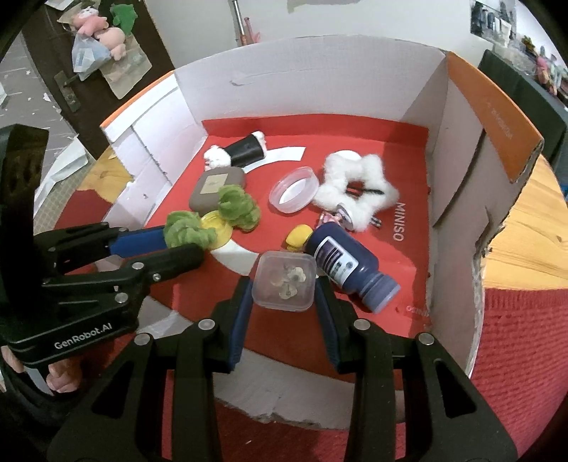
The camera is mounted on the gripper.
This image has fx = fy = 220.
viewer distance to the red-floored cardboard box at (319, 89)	16.9 cm.
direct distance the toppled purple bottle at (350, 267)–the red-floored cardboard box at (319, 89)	15.9 cm.
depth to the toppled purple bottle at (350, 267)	10.9 cm.
